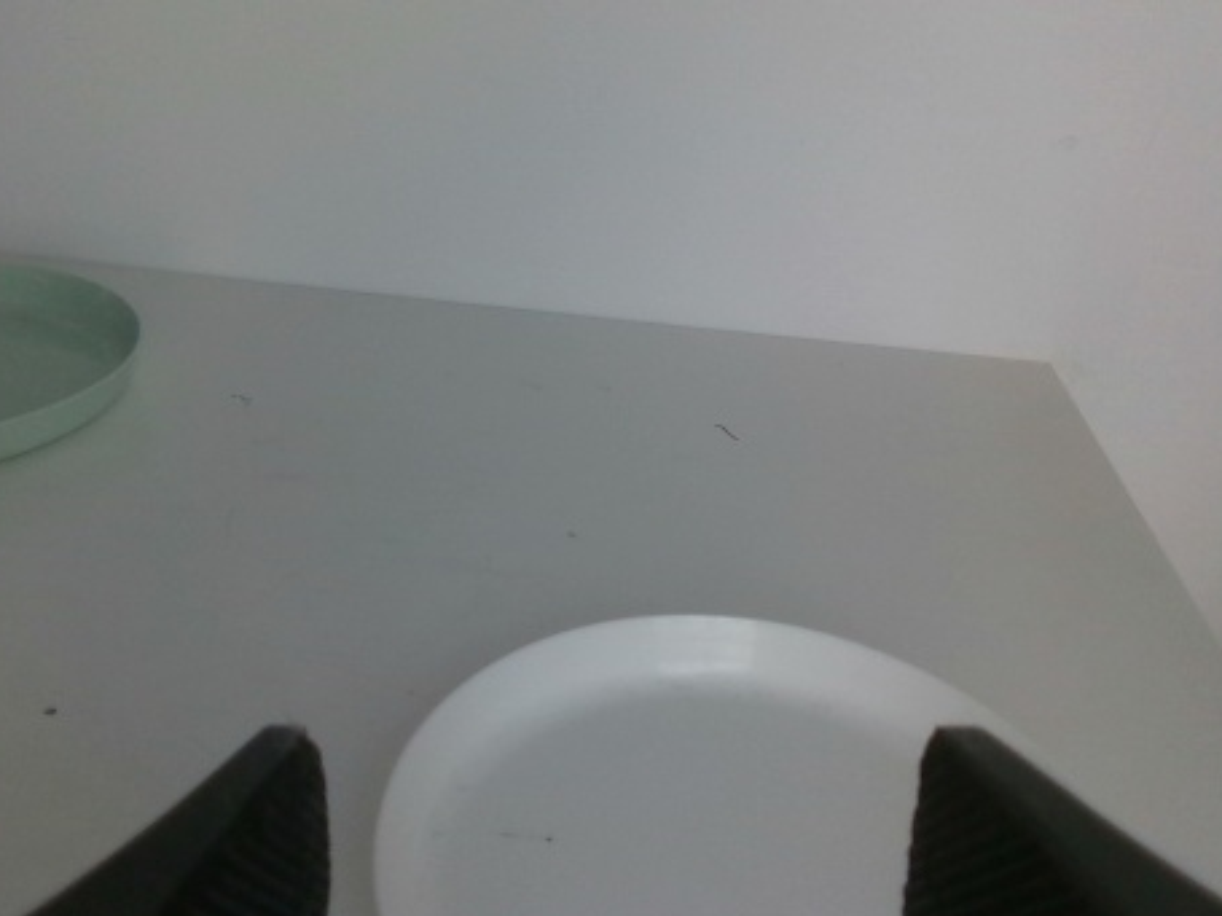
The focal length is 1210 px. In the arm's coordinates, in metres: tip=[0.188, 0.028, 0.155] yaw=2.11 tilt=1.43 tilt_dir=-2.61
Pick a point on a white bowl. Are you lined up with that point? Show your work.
White bowl: at (699, 780)
Where the gripper would land if lowered straight down: below the image
Gap right in the image ≈ 0.043 m
Gap up in the image ≈ 0.181 m
Image right, in the arm's axes = (cos(yaw), sin(yaw)) = (cos(2.11), sin(2.11)) = (-0.513, 0.858)
Image up, in the arm's axes = (-sin(yaw), cos(yaw)) = (-0.858, -0.513)
Move = gap right · image right + gap up · image up = 0.043 · (-0.513, 0.858) + 0.181 · (-0.858, -0.513) = (-0.177, -0.056) m
Goal = tip + move = (0.188, 0.028) + (-0.177, -0.056) = (0.011, -0.028) m
Distance to move = √((-0.177)² + (-0.056)²) = 0.186 m
Lined up (within 0.02 m)? 0.186 ≥ 0.02, so no
